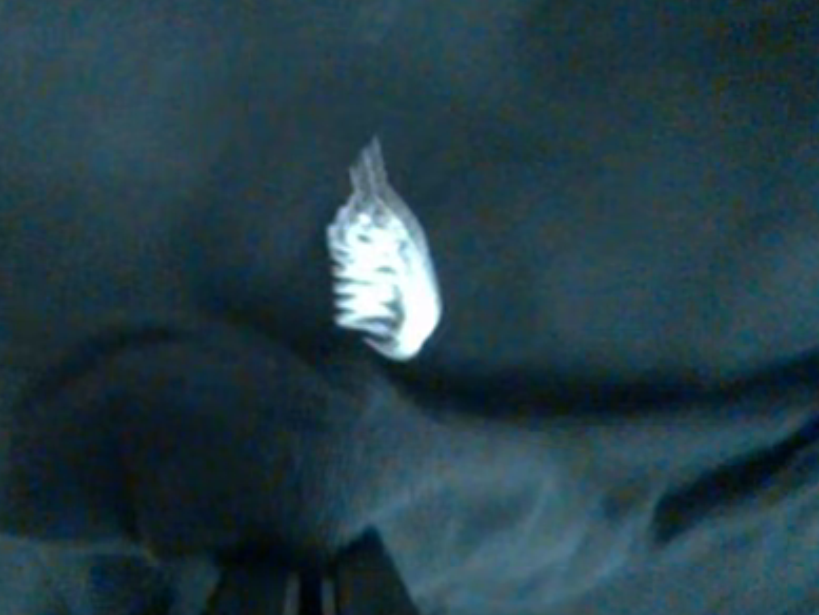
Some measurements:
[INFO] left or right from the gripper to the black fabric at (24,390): left
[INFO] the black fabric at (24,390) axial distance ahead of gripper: 52 millimeters
